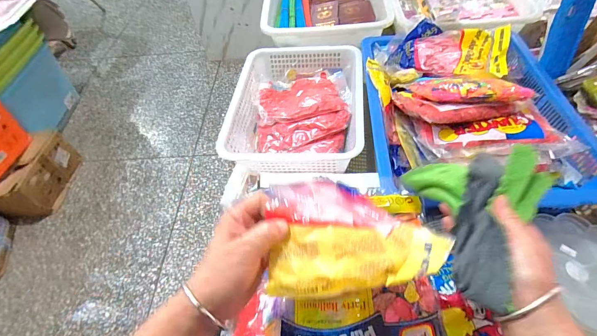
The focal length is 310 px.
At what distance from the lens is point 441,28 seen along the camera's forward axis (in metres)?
0.764

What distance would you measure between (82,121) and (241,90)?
1497 mm

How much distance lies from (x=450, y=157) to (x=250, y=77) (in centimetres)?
50.0

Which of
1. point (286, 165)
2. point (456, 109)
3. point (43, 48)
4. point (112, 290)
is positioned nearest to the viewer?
point (456, 109)

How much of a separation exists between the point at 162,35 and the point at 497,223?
2504 mm

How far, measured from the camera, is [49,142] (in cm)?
139.0

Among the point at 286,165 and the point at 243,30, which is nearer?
the point at 286,165

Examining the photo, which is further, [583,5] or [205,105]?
[205,105]

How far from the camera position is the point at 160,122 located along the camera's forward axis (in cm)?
167.9

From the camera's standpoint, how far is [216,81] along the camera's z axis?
6.076ft

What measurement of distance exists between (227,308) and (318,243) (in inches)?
3.91

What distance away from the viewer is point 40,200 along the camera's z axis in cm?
129.8

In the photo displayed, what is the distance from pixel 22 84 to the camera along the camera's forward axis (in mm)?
1447

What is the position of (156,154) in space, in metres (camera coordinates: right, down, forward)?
(-0.700, -0.067, 1.523)

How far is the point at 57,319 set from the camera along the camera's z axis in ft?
3.498

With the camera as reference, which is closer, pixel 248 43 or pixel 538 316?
pixel 538 316

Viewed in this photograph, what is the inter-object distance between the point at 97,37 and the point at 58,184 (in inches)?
60.48

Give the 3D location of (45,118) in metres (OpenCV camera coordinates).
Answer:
(-1.302, -0.253, 1.604)

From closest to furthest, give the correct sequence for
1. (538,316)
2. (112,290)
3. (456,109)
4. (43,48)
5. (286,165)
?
(538,316)
(456,109)
(286,165)
(112,290)
(43,48)

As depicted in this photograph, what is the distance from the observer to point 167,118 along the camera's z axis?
1.697 m

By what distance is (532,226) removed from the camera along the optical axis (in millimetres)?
324

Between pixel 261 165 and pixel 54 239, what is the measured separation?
3.883 ft

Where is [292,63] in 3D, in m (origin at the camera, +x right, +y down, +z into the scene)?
(-0.016, -0.283, 0.833)
